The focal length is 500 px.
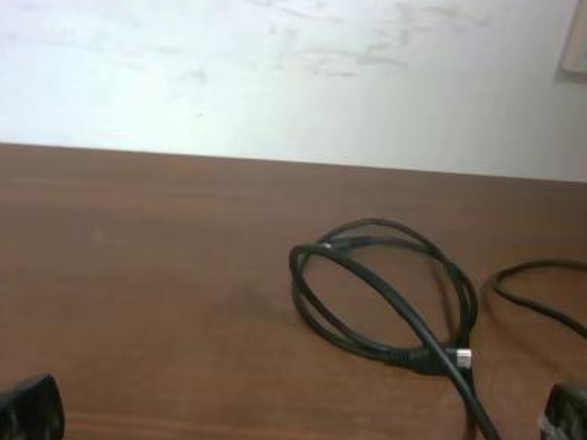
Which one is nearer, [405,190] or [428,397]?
[428,397]

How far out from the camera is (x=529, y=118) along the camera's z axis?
59.6 centimetres

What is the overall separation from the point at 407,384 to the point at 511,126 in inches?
16.07

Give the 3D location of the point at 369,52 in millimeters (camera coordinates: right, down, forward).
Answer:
(86, -188, 560)

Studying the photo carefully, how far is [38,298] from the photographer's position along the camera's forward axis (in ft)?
1.214

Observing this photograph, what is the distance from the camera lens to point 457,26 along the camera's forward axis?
21.52 inches

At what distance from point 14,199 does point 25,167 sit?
78 mm

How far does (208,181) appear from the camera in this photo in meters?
0.562

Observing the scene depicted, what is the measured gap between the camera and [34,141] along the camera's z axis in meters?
0.612

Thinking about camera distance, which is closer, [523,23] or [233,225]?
[233,225]

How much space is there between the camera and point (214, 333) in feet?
1.145

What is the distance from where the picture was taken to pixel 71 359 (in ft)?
1.048

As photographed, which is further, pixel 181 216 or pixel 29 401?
pixel 181 216

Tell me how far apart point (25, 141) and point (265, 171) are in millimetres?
296

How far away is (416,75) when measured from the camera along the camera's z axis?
1.877 ft

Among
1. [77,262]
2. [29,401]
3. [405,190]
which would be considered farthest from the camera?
[405,190]

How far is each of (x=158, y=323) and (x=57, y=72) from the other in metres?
0.367

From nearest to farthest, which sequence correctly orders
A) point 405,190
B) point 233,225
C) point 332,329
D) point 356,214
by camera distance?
1. point 332,329
2. point 233,225
3. point 356,214
4. point 405,190

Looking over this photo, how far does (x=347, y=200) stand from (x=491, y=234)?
0.153 meters

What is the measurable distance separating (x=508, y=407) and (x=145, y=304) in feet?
0.852

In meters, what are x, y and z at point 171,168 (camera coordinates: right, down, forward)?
(-0.141, -0.059, 0.583)

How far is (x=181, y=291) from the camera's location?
0.388m

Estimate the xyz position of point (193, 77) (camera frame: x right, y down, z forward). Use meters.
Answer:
(-0.114, -0.163, 0.574)
